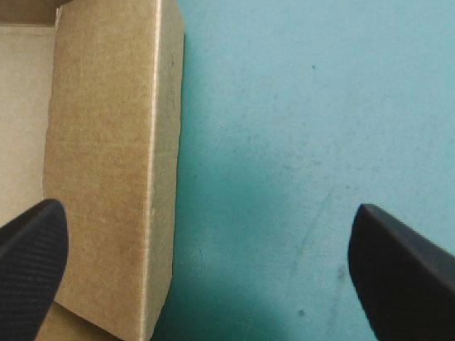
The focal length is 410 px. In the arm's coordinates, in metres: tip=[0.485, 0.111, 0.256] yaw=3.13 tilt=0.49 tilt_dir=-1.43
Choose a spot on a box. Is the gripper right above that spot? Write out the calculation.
Box: pixel (25, 79)
Where the gripper would land: (223, 197)
Gap right in the image ≈ -0.150 m
Gap up in the image ≈ 0.084 m
Image right, in the arm's axes = (cos(yaw), sin(yaw)) = (cos(3.13), sin(3.13)) = (-1.000, 0.012)
Image up, in the arm's axes = (-sin(yaw), cos(yaw)) = (-0.012, -1.000)
Move = gap right × image right + gap up × image up = -0.150 × (-1.000, 0.012) + 0.084 × (-0.012, -1.000) = (0.149, -0.086) m
Target = tip + move = (0.485, 0.111) + (0.149, -0.086) = (0.634, 0.025) m
Distance to move = √(0.149² + (-0.086)²) = 0.172 m
Lined up (within 0.02 m)? 0.172 ≥ 0.02, so no
